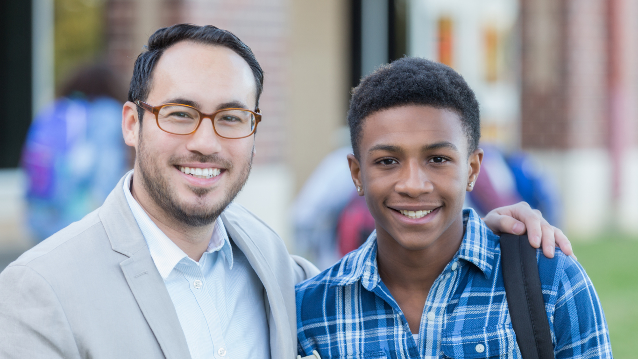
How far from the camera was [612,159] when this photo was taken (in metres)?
11.1

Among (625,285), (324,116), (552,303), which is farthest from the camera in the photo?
(324,116)

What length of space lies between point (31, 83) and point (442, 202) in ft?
25.4

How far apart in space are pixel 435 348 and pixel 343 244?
2.29m

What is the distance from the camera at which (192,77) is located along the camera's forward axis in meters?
2.41

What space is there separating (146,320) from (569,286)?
145 cm

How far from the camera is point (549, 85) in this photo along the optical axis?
36.4 feet

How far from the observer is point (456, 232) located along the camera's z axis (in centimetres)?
250

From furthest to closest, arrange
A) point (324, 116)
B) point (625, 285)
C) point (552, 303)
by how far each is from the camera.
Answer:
point (324, 116) → point (625, 285) → point (552, 303)

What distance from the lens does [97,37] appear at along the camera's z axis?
27.4ft

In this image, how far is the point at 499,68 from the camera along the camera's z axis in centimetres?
1170

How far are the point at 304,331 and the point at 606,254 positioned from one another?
27.2 ft

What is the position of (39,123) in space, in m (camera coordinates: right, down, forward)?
(-2.39, -0.48, 5.46)

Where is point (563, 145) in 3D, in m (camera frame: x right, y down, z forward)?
(4.22, -0.58, 11.02)

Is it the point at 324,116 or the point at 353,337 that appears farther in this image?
the point at 324,116

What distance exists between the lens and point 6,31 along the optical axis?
27.8 ft

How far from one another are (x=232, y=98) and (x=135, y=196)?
553 mm

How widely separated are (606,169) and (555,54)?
2214mm

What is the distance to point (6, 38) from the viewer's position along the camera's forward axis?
847 cm

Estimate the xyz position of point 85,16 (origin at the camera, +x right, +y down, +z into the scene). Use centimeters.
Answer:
(-316, -220, 864)

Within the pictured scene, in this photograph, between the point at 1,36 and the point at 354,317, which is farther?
the point at 1,36

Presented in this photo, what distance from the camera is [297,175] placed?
10.4 m

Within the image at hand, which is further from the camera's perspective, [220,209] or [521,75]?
[521,75]
